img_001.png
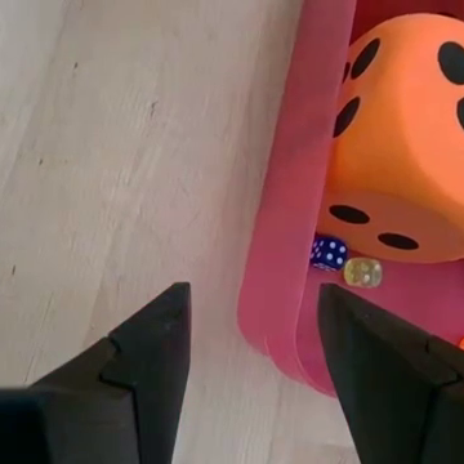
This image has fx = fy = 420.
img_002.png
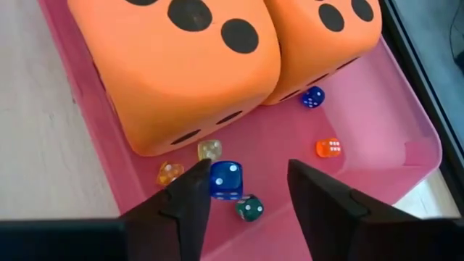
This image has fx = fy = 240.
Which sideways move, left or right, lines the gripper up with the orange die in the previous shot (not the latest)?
right

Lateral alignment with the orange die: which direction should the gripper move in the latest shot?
right

